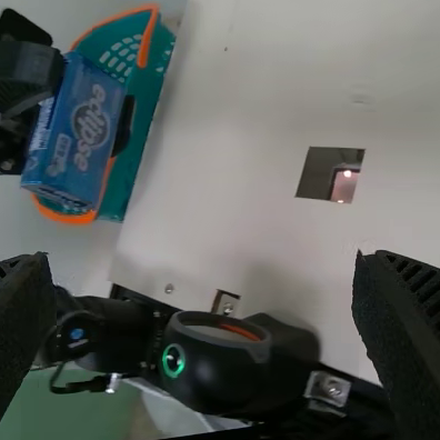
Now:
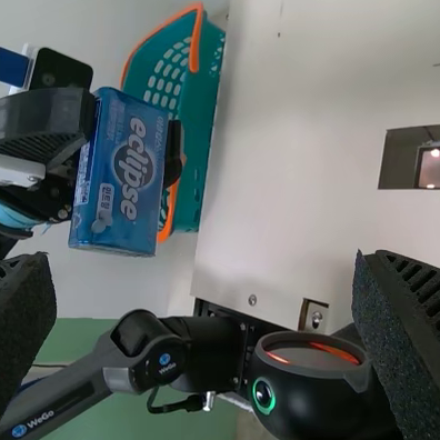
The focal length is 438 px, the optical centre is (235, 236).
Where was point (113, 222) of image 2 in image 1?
[66, 170]
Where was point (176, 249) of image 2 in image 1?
[97, 236]
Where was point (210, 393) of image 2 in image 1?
[116, 376]
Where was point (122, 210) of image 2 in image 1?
[75, 161]
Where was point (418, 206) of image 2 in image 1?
[329, 215]
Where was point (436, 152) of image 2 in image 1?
[348, 173]
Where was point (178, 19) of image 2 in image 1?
[132, 15]
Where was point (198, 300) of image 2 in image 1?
[115, 286]
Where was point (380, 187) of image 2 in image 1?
[297, 195]
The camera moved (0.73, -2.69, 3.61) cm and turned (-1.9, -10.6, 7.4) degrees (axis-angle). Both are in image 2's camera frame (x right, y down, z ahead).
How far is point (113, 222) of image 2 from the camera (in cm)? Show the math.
Same point in image 1: (66, 170)
Lens distortion: small
Corrected for the turn = (66, 170) rotated by (1.9, 10.6, -7.4) degrees = (146, 175)
Shift in y = 175 - 222 = -47 px
Pixels from centre = 175 - 236 = -61 px
Depth = (focal length * move down - pixels from centre * move ahead) / shift = (438 * (-2.69) - (-61) * 3.61) / (-47) = (-1178.22 - (-220.21)) / (-47) = -958.01 / (-47) = 20.4 cm
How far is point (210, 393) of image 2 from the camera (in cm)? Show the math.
Same point in image 1: (116, 376)
Lens distortion: small
Corrected for the turn = (116, 376) rotated by (1.9, 10.6, -7.4) degrees = (217, 365)
Shift in y = 365 - 393 = -28 px
Pixels from centre = 365 - 236 = 129 px
Depth = (focal length * move down - pixels from centre * move ahead) / shift = (438 * (-2.69) - 129 * 3.61) / (-28) = (-1178.22 - 465.69) / (-28) = -1643.91 / (-28) = 58.7 cm
